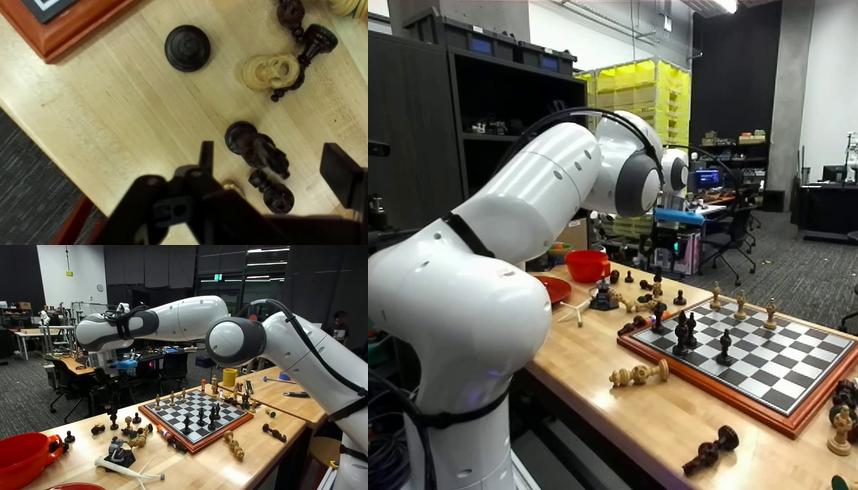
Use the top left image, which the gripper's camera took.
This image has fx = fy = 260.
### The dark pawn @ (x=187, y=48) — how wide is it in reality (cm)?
I'd say 3.6 centimetres.

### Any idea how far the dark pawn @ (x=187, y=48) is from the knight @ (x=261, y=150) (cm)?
I'd say 10.2 centimetres.

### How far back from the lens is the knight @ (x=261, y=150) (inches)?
Close to 6.1 inches.

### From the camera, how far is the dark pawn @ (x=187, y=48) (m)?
The dark pawn @ (x=187, y=48) sits about 0.201 metres away.

